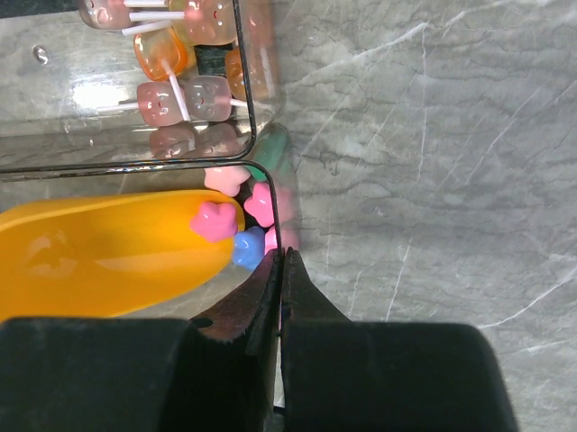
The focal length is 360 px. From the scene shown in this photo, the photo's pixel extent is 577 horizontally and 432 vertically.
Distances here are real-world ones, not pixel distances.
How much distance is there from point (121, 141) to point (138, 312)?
12.3 centimetres

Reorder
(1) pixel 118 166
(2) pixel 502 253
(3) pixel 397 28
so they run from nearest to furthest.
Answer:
1. (3) pixel 397 28
2. (1) pixel 118 166
3. (2) pixel 502 253

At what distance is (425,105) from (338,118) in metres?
0.039

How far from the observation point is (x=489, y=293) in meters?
0.199

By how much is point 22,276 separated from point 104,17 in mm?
116

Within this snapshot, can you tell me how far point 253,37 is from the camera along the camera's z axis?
0.473 feet

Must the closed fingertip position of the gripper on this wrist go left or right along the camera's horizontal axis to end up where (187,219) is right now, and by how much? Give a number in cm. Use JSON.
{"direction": "left", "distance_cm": 4.7}

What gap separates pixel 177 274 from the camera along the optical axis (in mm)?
177

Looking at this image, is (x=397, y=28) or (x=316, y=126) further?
(x=316, y=126)

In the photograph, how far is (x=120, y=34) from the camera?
15.8 centimetres

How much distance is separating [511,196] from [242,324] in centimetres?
15.6

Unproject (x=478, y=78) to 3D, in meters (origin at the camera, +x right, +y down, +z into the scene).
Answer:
(0.078, -0.058, 0.150)

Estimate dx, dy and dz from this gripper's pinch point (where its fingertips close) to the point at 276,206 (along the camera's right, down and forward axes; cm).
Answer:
(-0.3, -2.2, 0.9)

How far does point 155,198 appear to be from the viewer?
0.540 feet

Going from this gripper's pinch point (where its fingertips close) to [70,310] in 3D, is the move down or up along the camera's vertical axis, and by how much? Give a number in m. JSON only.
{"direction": "down", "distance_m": 0.025}

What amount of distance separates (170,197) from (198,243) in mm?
27

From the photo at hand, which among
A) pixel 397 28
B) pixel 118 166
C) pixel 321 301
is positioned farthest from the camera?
pixel 118 166

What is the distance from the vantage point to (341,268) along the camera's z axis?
0.203 meters

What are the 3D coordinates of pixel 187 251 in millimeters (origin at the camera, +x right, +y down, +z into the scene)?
(-55, 19, 179)

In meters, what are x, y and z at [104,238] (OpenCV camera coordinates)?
(-0.092, 0.011, 0.169)

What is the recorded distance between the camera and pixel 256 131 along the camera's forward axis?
0.159 m

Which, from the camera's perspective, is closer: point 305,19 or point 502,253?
point 305,19

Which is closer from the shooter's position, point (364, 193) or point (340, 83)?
point (340, 83)

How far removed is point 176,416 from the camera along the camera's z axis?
0.106ft

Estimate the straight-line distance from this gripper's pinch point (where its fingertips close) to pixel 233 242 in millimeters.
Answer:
41

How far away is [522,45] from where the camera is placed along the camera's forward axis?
0.143 meters

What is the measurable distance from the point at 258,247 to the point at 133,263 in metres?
0.062
